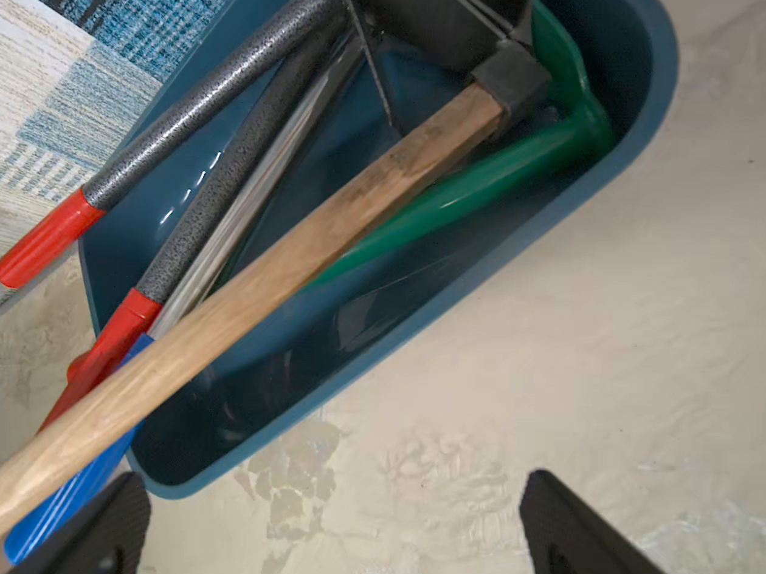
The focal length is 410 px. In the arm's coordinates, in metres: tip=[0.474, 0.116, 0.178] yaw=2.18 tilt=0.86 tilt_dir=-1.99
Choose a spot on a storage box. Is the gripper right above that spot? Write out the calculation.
Storage box: at (641, 115)
Spot straight below the gripper: (484, 430)
Gap right in the picture ≈ 0.081 m
Gap up in the picture ≈ 0.114 m
Picture right, in the arm's axes = (cos(yaw), sin(yaw)) = (cos(2.18), sin(2.18)) = (-0.572, 0.820)
Picture up, in the arm's axes = (-sin(yaw), cos(yaw)) = (-0.820, -0.572)
Move = gap right × picture right + gap up × picture up = 0.081 × (-0.572, 0.820) + 0.114 × (-0.820, -0.572) = (-0.140, 0.001) m
Target = tip + move = (0.474, 0.116) + (-0.140, 0.001) = (0.334, 0.117) m
Distance to move = √((-0.140)² + 0.001²) = 0.140 m
Lined up (within 0.02 m)? 0.140 ≥ 0.02, so no
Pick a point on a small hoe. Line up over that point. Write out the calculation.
Small hoe: at (213, 91)
Spot straight below the gripper: (484, 430)
Gap right in the picture ≈ -0.140 m
Gap up in the picture ≈ 0.199 m
Picture right, in the arm's axes = (cos(yaw), sin(yaw)) = (cos(2.18), sin(2.18)) = (-0.572, 0.820)
Picture up, in the arm's axes = (-sin(yaw), cos(yaw)) = (-0.820, -0.572)
Move = gap right × picture right + gap up × picture up = -0.140 × (-0.572, 0.820) + 0.199 × (-0.820, -0.572) = (-0.083, -0.229) m
Target = tip + move = (0.474, 0.116) + (-0.083, -0.229) = (0.391, -0.113) m
Distance to move = √((-0.083)² + (-0.229)²) = 0.244 m
Lined up already (within 0.02 m)? 0.244 ≥ 0.02, so no
